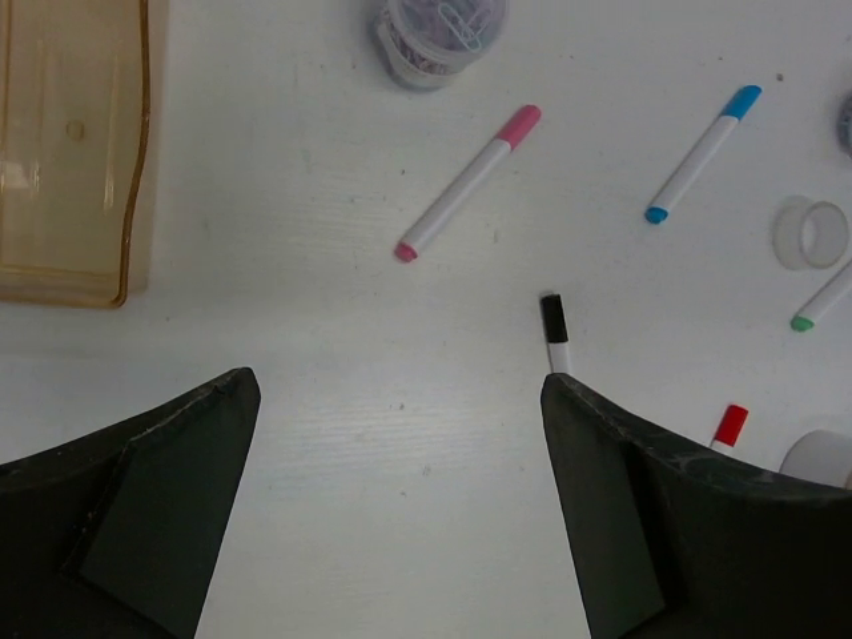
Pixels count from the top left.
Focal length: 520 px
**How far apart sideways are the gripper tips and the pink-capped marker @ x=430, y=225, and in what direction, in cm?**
1.3 centimetres to the right.

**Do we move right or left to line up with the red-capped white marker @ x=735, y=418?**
Right.

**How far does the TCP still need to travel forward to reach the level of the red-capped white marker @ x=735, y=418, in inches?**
4.3 inches.

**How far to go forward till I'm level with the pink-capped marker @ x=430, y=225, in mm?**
157 millimetres.

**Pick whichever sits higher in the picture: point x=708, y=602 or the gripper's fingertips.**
The gripper's fingertips.

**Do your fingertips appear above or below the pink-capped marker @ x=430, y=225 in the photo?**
Below.

